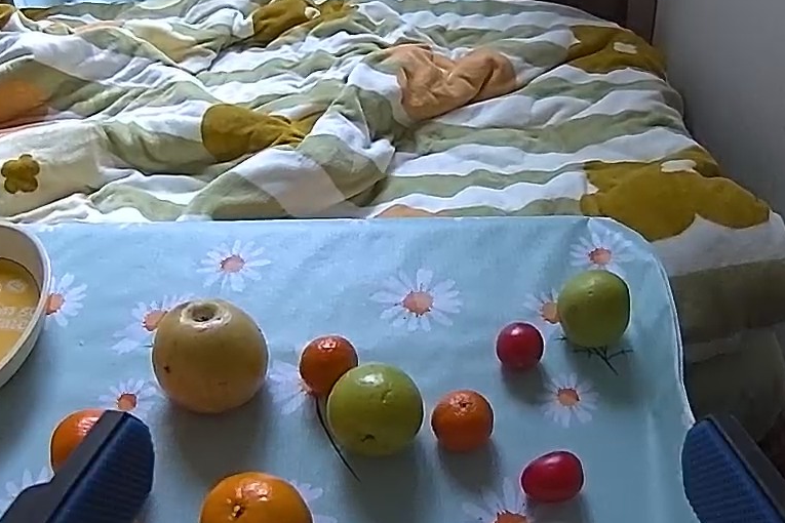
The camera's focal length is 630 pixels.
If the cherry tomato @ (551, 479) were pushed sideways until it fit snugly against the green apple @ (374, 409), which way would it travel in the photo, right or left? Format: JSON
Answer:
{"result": "left"}
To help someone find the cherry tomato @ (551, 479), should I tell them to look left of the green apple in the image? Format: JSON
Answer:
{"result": "no"}
